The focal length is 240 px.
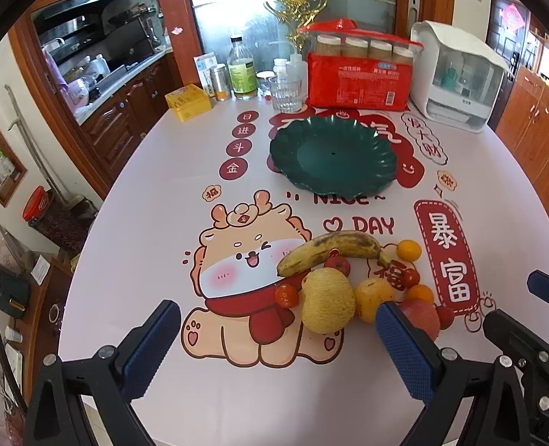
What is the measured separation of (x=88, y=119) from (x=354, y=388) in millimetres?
1557

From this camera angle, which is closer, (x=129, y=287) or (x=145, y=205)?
(x=129, y=287)

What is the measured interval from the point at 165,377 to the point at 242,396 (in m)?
0.107

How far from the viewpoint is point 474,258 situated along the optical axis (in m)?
0.285

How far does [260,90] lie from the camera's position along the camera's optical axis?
618mm

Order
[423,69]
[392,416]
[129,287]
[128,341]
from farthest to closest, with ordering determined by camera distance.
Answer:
[423,69] > [129,287] > [392,416] > [128,341]

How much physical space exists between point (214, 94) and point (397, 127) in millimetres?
528

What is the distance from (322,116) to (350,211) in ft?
0.984

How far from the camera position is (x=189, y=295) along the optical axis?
299 mm

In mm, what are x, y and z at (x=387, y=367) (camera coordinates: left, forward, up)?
(-138, 221, -173)

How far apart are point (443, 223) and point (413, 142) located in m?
0.233

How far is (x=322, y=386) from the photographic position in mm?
219

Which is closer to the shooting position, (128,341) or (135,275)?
(128,341)

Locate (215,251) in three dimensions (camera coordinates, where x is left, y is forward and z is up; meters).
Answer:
(0.088, 0.337, -0.041)

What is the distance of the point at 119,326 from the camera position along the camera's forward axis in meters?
0.275

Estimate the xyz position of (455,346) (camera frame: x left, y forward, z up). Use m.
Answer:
(-0.249, 0.217, -0.164)

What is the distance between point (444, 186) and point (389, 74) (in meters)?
0.307

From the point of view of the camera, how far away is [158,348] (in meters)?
0.082

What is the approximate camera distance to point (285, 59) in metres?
0.571

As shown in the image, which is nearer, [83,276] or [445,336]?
[445,336]

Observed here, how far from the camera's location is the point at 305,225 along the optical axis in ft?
1.147

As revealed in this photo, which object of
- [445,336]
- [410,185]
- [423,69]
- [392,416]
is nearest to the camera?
[392,416]

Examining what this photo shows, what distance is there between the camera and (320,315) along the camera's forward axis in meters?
0.218
